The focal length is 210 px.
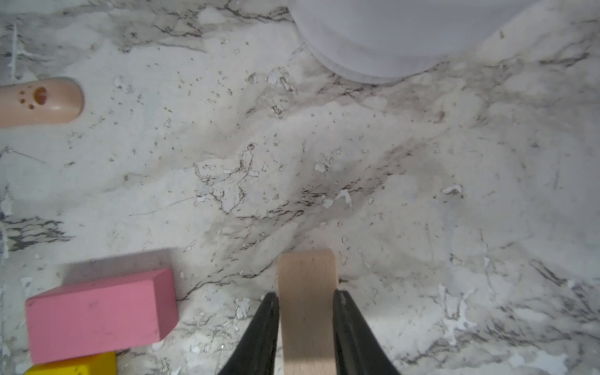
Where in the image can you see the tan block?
(307,269)

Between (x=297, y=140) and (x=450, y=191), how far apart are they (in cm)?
9.1

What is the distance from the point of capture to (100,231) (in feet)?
0.37

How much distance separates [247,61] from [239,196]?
72mm

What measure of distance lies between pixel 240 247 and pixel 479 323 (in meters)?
0.14

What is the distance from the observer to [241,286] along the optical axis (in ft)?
0.37

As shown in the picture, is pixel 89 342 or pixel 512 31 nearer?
pixel 89 342

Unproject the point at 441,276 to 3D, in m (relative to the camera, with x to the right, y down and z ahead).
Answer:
(0.079, 0.047, 0.118)

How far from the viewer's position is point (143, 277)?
0.10m

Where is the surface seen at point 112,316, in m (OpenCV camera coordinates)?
(-0.088, 0.056, 0.097)

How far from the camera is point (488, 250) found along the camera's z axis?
0.392 feet

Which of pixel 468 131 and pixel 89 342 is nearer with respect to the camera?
pixel 89 342

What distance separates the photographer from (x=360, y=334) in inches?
2.75

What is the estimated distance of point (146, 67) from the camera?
0.388 ft

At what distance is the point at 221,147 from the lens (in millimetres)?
118

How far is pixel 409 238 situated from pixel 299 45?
0.12 meters

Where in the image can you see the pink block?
[97, 311]

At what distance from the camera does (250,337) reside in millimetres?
69
